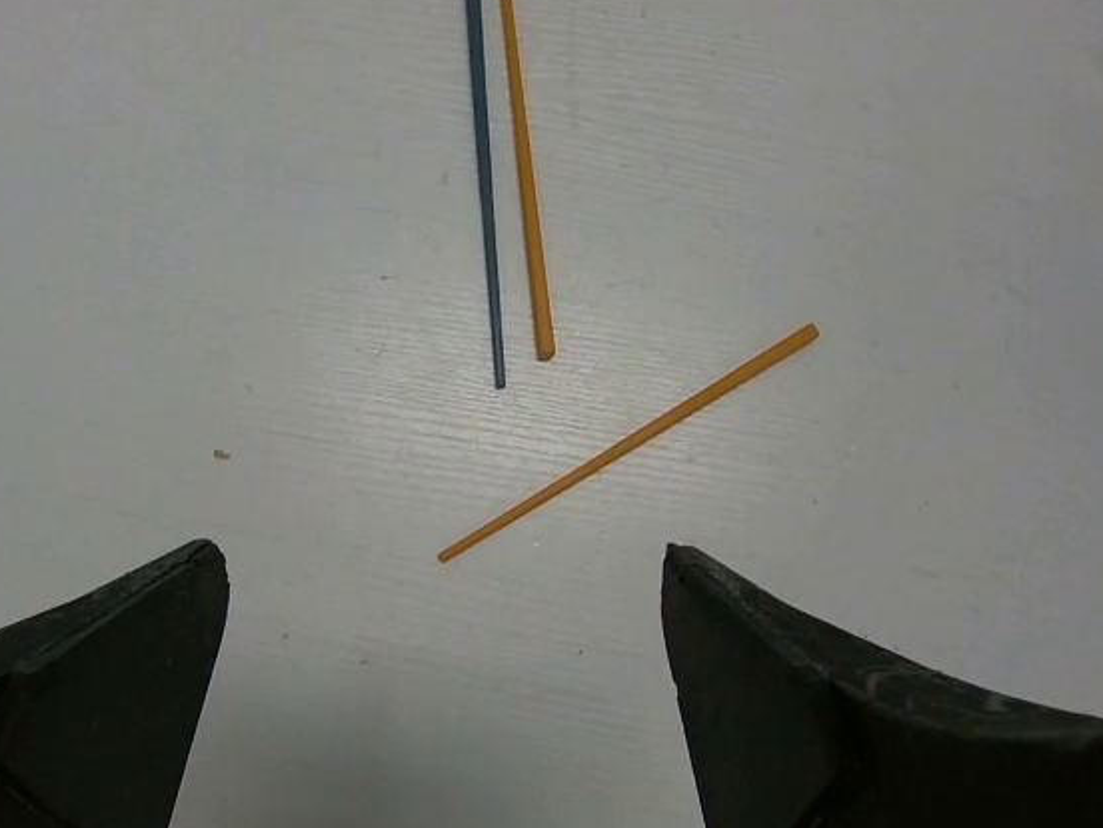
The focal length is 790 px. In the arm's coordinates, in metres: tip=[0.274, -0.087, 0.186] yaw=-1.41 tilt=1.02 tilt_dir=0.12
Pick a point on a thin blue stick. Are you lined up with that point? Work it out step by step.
Thin blue stick: pixel (484, 187)
Spot straight below the gripper: (430, 572)
Gap right in the picture ≈ 0.022 m
Gap up in the picture ≈ 0.165 m
Picture right, in the arm's axes = (cos(yaw), sin(yaw)) = (cos(-1.41), sin(-1.41)) = (0.160, -0.987)
Picture up, in the arm's axes = (-sin(yaw), cos(yaw)) = (0.987, 0.160)
Move = gap right × picture right + gap up × picture up = 0.022 × (0.160, -0.987) + 0.165 × (0.987, 0.160) = (0.166, 0.005) m
New position = tip + move = (0.274, -0.087) + (0.166, 0.005) = (0.440, -0.082) m
Length of the move = √(0.166² + 0.005²) = 0.166 m
Lined up (within 0.02 m)? 0.166 ≥ 0.02, so no
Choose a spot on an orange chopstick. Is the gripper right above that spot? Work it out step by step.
Orange chopstick: pixel (628, 443)
Spot straight below the gripper: (430, 572)
Gap right in the picture ≈ 0.083 m
Gap up in the picture ≈ 0.054 m
Picture right, in the arm's axes = (cos(yaw), sin(yaw)) = (cos(-1.41), sin(-1.41)) = (0.160, -0.987)
Picture up, in the arm's axes = (-sin(yaw), cos(yaw)) = (0.987, 0.160)
Move = gap right × picture right + gap up × picture up = 0.083 × (0.160, -0.987) + 0.054 × (0.987, 0.160) = (0.067, -0.073) m
New position = tip + move = (0.274, -0.087) + (0.067, -0.073) = (0.341, -0.160) m
Length of the move = √(0.067² + (-0.073)²) = 0.099 m
Lined up (within 0.02 m)? 0.099 ≥ 0.02, so no
